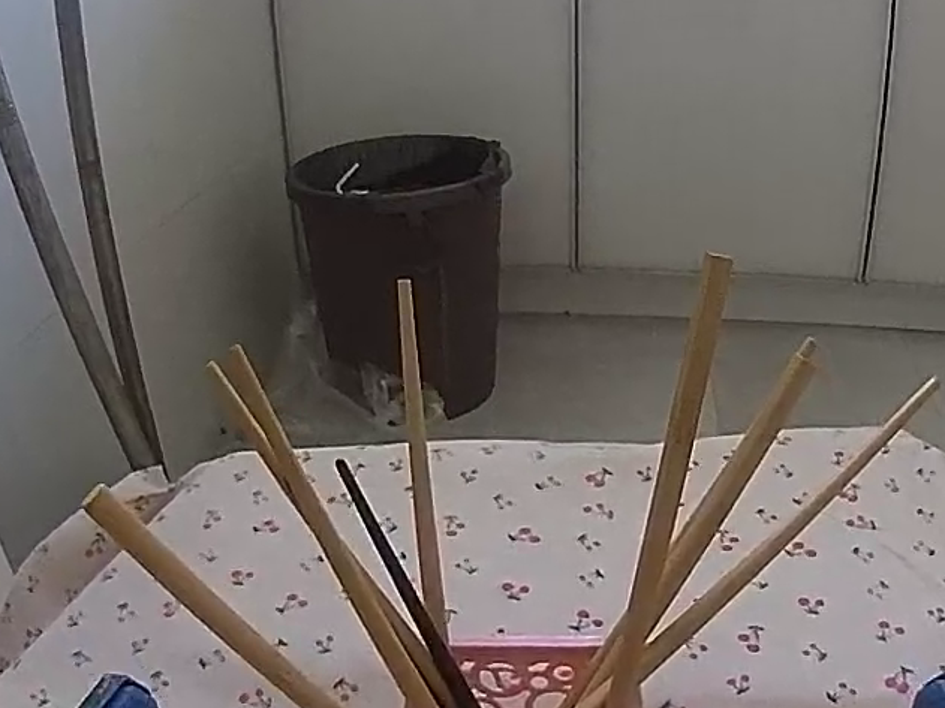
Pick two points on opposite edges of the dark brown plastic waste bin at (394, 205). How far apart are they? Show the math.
Physical size ≈ 22.0 cm
Edge pixels: (308, 266), (500, 279)
Size in pixels = √((500 − 308)² + (279 − 266)²) = 192 px
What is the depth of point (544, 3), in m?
1.068
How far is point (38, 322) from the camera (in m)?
0.669
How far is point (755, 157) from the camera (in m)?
1.154
